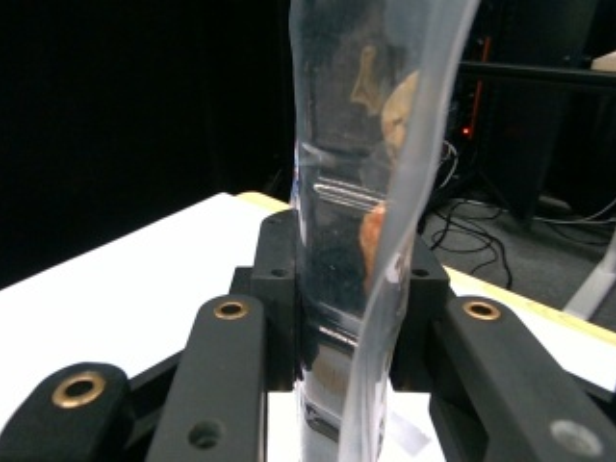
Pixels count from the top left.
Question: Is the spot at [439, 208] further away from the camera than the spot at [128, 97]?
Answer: Yes.

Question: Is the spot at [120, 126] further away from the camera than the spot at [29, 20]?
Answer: Yes.

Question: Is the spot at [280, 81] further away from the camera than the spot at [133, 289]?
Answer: Yes.

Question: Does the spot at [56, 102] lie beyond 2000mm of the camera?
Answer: No.

